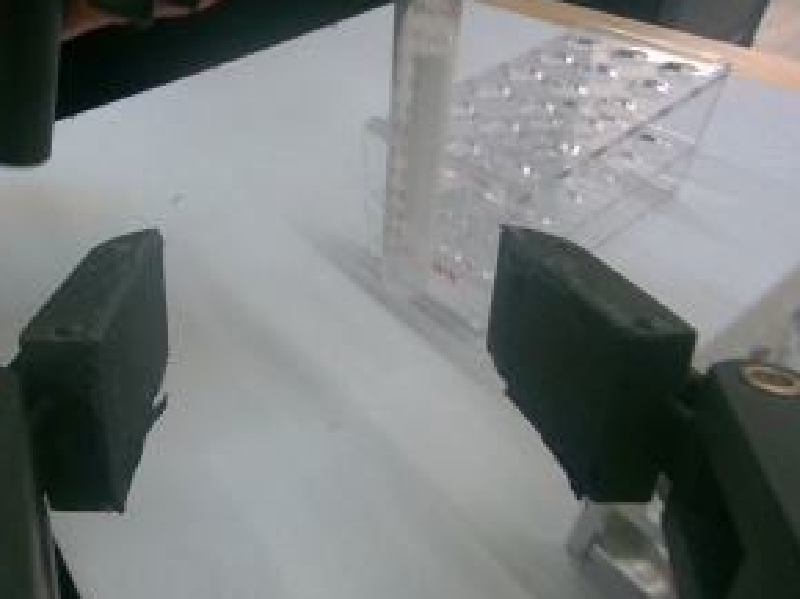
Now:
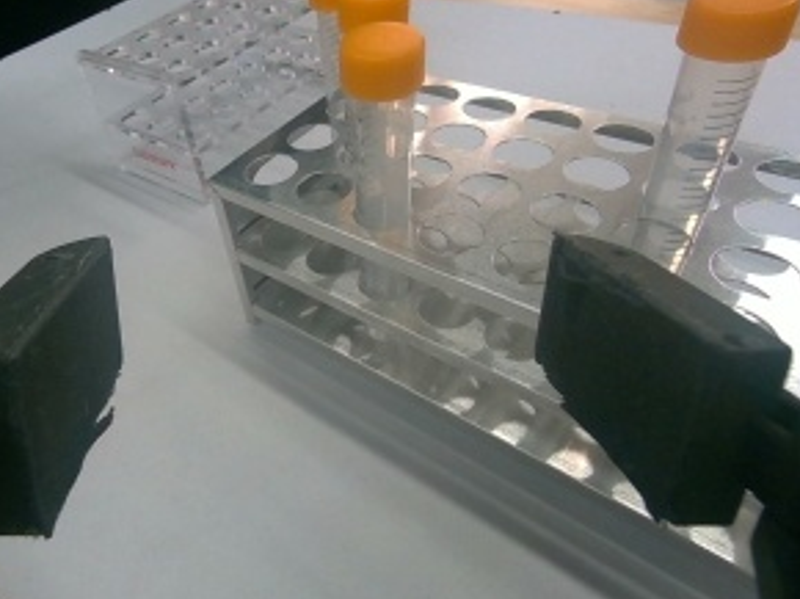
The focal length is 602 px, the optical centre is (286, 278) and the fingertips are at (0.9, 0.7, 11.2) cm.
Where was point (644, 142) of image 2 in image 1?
out of view
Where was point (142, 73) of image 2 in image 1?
[464, 171]
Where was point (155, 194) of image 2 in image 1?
[417, 303]
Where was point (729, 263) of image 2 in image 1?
out of view
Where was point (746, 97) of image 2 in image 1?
out of view
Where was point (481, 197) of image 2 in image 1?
out of view
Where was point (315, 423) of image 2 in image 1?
out of view
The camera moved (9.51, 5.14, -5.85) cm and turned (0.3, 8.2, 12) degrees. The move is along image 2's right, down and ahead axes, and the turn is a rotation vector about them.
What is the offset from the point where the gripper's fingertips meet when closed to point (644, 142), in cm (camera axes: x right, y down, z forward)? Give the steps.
In image 1: out of view, so can't triangulate
Depth by eye ≈ 19.8 cm
Right of the camera = (x - centre x) * depth / focal length = (644 - 286) * 19.8 / 602 = 11.8 cm
Down from the camera = (y - centre y) * depth / focal length = (142 - 278) * 19.8 / 602 = -4.5 cm
From the fingertips = (right, down, depth) - fingertips = (11.8, -4.5, 19.8) - (0.9, 0.7, 11.2) = (10.9, -5.2, 8.6) cm
If I closed now, would that point be between the fingertips? no
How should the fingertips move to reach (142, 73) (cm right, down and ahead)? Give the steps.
In image 1: (464, 171)
Lens distortion: small
Corrected for the turn = (464, 171) rotated by (-0.3, -8.2, -12) degrees = (349, 152)
Shift in x = 349 - 142 = 207 px
Pixels from centre = 349 - 286 = 63 px
Depth = (focal length * move right - pixels from centre * move ahead) / shift = (602 * 9.51 - 63 * (-5.85)) / 207 = (5725.02 - (-368.55)) / 207 = 6093.57 / 207 = 29.4 cm
Right of the camera = (x - centre x) * depth / focal length = (142 - 286) * 29.4 / 602 = -7.0 cm
Down from the camera = (y - centre y) * depth / focal length = (73 - 278) * 29.4 / 602 = -10.0 cm
From the fingertips = (right, down, depth) - fingertips = (-7.0, -10.0, 29.4) - (0.9, 0.7, 11.2) = (-7.9, -10.7, 18.2) cm
If I closed now, would that point be between the fingertips? no
